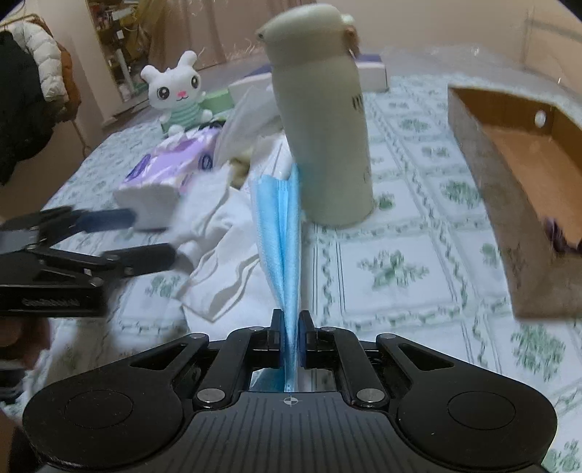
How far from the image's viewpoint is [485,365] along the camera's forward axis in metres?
0.124

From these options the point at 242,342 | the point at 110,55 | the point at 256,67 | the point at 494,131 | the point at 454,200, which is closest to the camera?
the point at 242,342

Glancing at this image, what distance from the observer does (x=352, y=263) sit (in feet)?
0.668

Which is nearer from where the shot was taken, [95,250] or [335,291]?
[335,291]

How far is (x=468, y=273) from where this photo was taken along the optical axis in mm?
171

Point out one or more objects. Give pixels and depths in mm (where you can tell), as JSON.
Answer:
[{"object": "open cardboard box", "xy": [509, 218], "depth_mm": 155}, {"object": "patterned tablecloth", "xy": [400, 262], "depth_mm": 193}, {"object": "purple tissue pack", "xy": [171, 167], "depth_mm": 252}, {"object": "folded blue face mask", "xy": [280, 226], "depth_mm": 167}, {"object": "white bunny plush", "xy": [175, 91], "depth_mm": 448}, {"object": "white cloth", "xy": [218, 233]}]

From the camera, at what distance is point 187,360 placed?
0.068 metres

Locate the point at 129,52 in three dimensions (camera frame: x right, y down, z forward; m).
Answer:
(-1.243, -1.549, 1.395)

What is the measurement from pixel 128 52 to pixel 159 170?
216.0 centimetres

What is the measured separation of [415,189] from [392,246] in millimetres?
85

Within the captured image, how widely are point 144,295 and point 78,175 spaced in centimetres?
59.2

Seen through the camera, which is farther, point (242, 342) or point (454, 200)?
point (454, 200)

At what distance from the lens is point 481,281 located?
16.3 centimetres

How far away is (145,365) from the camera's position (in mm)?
66

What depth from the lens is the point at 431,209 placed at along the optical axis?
22.4 centimetres

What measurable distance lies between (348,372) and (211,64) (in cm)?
229.0

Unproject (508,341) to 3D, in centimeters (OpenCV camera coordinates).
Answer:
(14.3, 5.8, 12.8)

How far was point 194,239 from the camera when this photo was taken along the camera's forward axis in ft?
0.696
